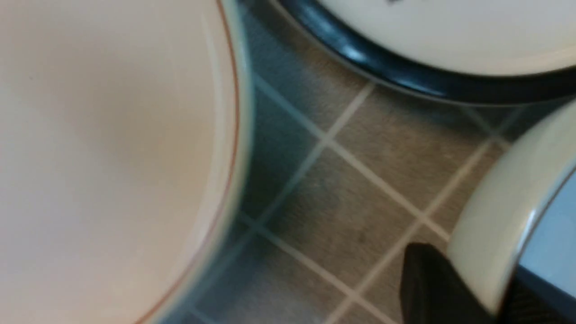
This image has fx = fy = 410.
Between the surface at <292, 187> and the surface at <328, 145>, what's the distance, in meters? ~0.018 metres.
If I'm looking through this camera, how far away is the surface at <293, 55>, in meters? ~0.126 metres.
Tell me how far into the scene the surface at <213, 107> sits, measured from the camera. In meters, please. ~0.111 metres.
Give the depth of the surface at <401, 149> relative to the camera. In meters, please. ~0.135 metres.
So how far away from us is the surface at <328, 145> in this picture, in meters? ~0.133 metres.
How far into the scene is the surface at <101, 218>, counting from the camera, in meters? ~0.125 metres.
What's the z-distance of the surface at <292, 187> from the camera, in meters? ~0.135 metres.
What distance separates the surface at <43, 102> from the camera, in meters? ~0.118 metres.
